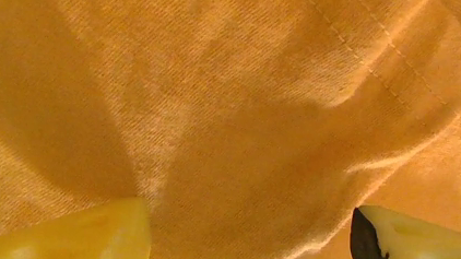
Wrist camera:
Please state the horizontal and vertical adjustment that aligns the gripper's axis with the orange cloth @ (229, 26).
Left 0.004 m / up 0.044 m

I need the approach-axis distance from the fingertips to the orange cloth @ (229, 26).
0.009 m

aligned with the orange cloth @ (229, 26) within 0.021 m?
Nope

